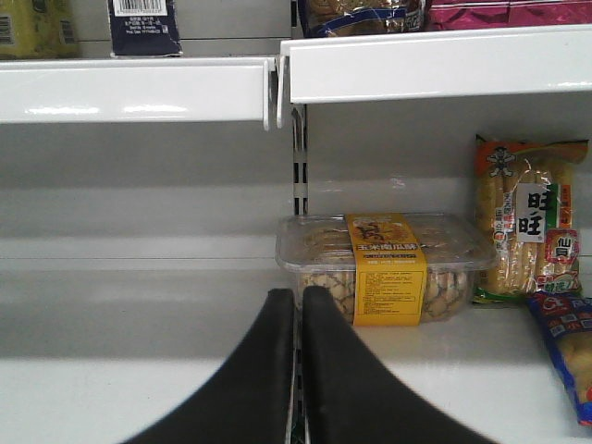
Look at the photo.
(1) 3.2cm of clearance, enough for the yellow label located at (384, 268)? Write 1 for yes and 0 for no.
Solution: 0
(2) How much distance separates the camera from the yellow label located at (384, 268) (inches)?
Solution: 18.7in
